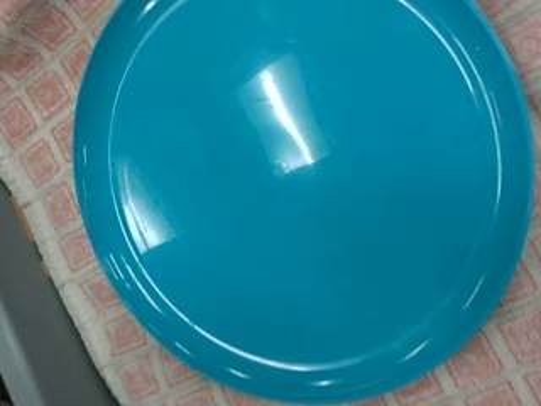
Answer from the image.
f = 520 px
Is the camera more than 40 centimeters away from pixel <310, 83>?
No.

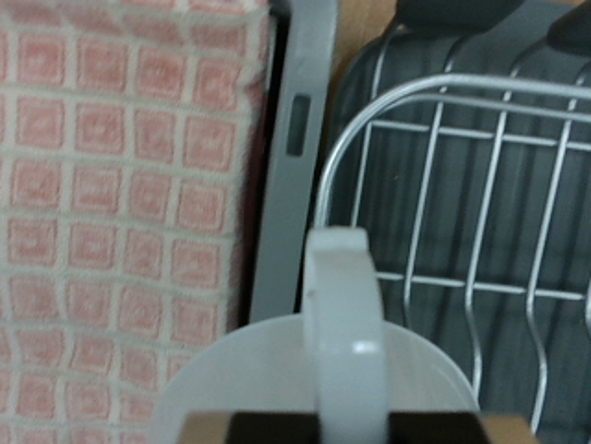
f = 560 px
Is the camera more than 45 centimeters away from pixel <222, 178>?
No.

